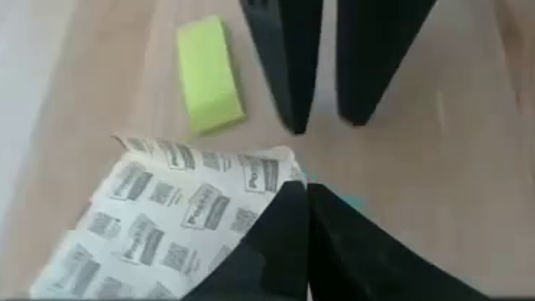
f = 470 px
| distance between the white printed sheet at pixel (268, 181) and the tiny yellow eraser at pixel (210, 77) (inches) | 2 |
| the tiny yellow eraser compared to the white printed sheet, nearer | white printed sheet |
